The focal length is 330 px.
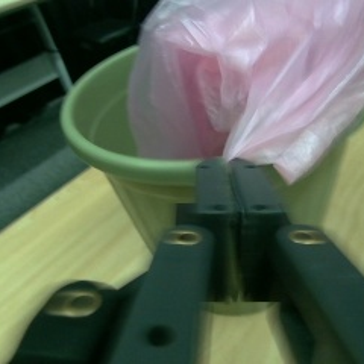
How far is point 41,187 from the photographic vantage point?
1.62 meters

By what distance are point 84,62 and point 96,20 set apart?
0.29m

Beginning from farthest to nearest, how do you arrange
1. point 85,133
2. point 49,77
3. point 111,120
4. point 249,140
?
point 49,77, point 111,120, point 85,133, point 249,140

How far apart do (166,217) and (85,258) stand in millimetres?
217

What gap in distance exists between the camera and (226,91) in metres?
0.14

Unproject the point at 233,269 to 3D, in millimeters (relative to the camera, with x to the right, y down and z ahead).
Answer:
(13, 23, 84)

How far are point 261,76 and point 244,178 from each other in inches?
2.16

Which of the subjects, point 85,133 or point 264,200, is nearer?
point 264,200

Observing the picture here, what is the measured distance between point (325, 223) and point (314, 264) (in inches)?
13.03

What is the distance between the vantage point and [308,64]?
5.11 inches

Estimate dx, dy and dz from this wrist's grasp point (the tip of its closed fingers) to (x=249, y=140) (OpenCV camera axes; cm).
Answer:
(1.0, -2.3, 1.0)

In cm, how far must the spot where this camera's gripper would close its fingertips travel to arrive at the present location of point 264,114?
4.0

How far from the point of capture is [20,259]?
406 mm

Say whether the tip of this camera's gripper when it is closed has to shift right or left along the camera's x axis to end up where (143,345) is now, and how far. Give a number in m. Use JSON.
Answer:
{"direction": "left", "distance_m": 0.021}

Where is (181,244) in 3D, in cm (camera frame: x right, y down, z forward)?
(0.0, 1.4, 7.1)

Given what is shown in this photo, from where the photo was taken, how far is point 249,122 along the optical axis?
12.6 centimetres

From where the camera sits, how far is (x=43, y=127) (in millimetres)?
2060

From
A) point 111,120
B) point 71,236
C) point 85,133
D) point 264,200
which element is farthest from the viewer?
point 71,236

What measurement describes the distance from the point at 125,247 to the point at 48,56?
188.1 cm

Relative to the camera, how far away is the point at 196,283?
0.06 meters

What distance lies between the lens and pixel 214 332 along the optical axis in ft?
0.97

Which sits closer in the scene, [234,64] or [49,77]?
[234,64]

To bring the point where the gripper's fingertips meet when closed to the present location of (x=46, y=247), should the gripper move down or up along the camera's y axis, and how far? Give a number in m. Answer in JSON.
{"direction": "down", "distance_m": 0.074}

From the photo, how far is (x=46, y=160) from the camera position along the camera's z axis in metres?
1.79

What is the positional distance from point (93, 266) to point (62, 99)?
83.01 inches

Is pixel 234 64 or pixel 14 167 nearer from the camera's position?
pixel 234 64

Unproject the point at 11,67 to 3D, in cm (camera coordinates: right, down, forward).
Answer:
(-95.5, -64.3, 188.9)
